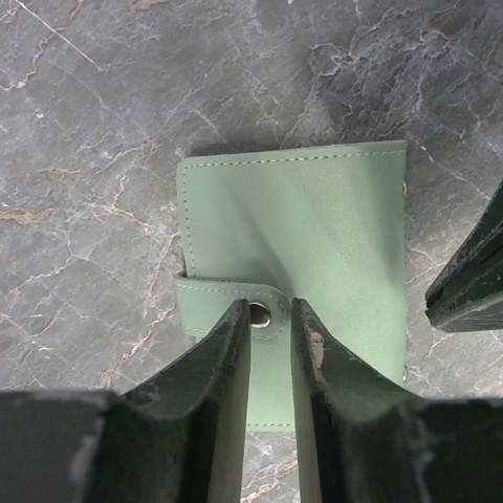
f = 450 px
Determine the left-right offset of the snap button at (260, 314) from the fingertips. Use a full sentence.
=> Centering the tool tip on the snap button at (260, 314) calls for a sideways translation of 0.3 centimeters left.
Lateral shift needed to align the end effector with the green wallet at (291, 220)? Use a full sentence.
=> Measured left/right from the fingertips, the green wallet at (291, 220) sits 0.7 centimeters right.
If the hand keeps moving straight where it points, how far until the fingertips are level with the green wallet at (291, 220)? Use a full sentence.
=> The forward offset of the green wallet at (291, 220) from the gripper's fingertips along the gripper's axis is 2.3 centimeters.
